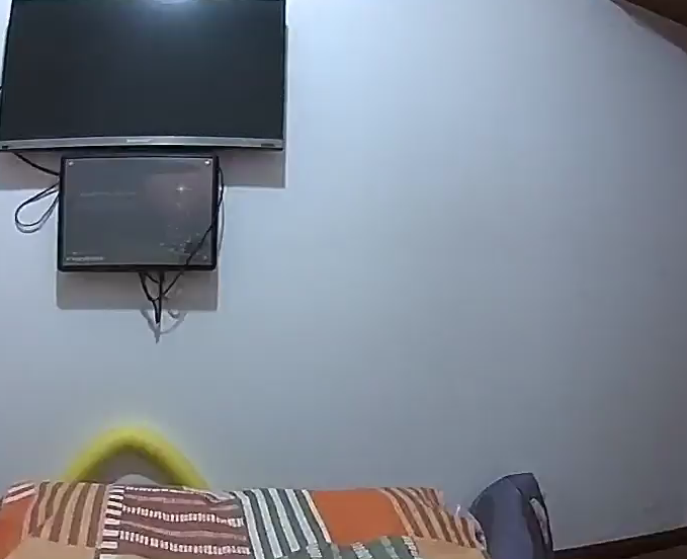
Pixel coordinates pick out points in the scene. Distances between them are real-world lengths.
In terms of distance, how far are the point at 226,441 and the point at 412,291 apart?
2.174 ft

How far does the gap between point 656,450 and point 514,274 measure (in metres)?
0.922

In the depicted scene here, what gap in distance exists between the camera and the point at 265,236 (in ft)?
5.383

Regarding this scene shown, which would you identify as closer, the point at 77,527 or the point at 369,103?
the point at 77,527

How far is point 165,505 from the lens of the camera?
845 millimetres

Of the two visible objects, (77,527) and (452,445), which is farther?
(452,445)

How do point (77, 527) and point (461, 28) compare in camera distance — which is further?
point (461, 28)

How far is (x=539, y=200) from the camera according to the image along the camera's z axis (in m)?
1.877

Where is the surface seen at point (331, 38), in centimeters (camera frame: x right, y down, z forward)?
(-1.9, -69.6, 170.0)

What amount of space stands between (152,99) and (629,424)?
184.1 centimetres

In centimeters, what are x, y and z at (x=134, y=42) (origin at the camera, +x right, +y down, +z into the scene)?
(-51.5, -63.7, 147.1)

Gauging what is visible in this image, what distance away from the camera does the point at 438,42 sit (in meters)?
1.794

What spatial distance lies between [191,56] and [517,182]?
1010mm

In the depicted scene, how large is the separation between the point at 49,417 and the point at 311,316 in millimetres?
756

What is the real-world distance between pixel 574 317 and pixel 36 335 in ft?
5.260

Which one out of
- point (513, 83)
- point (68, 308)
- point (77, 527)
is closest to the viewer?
point (77, 527)

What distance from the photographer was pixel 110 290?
1.532 m

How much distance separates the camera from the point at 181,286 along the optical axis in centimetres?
158.0

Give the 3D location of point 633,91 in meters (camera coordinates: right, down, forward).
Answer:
(1.051, -0.714, 2.014)

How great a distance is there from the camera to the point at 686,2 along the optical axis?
1.917 metres

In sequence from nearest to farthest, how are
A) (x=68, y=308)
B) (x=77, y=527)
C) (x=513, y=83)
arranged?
(x=77, y=527) → (x=68, y=308) → (x=513, y=83)

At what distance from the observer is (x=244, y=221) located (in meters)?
1.625

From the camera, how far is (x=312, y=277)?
1.673 meters
